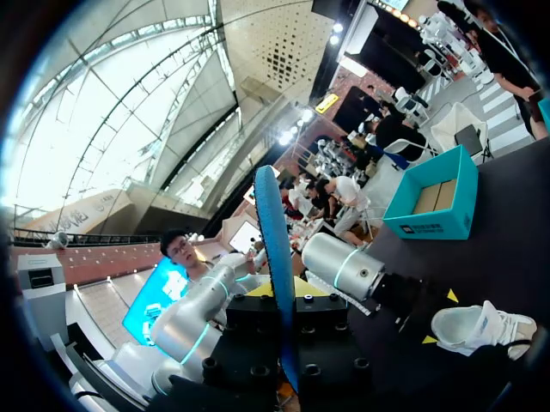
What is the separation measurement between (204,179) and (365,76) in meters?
6.946

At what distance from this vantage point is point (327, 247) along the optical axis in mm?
389

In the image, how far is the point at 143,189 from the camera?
392.9 centimetres

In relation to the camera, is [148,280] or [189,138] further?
[189,138]

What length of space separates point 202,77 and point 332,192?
5005 millimetres

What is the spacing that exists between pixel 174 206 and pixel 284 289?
6.395 meters

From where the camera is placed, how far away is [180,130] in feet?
14.274

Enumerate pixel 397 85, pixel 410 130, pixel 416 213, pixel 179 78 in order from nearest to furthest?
pixel 416 213, pixel 410 130, pixel 179 78, pixel 397 85

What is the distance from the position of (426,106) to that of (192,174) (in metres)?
7.220

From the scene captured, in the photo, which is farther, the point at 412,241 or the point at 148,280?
the point at 148,280

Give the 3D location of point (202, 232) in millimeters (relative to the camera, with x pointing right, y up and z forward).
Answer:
(-3666, -904, 7158)

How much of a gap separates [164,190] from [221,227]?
3.181 m

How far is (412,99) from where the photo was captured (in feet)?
8.795

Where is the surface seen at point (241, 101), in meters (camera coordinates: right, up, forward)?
(-1.670, 4.006, 5.600)

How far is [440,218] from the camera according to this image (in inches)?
15.10

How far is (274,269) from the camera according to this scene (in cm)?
8.0

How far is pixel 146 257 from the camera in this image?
301.0 centimetres

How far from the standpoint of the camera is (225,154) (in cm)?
627.0

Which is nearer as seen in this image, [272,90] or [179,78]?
[179,78]

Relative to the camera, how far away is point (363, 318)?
56.2 cm

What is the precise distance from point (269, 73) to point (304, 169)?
153.78 inches

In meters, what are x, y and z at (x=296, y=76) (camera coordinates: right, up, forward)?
(0.318, 4.613, 4.958)

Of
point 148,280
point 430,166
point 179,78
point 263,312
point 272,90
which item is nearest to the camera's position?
point 263,312
